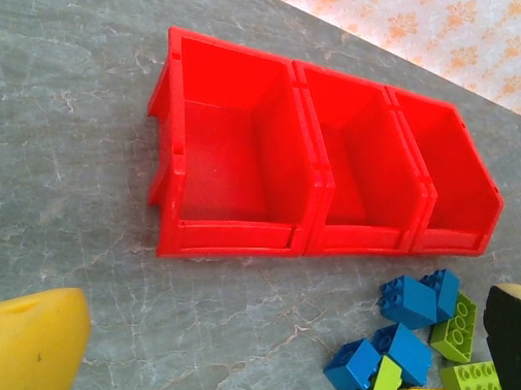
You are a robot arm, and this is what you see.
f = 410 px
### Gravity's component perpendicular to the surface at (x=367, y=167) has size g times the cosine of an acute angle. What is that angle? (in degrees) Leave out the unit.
87

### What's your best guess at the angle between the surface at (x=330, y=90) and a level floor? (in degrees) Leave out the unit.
89

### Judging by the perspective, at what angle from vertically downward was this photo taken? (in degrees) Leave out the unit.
39

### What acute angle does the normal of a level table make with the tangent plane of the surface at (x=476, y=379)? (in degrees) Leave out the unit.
88

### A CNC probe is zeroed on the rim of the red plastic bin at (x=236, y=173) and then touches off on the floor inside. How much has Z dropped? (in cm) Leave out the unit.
7.7

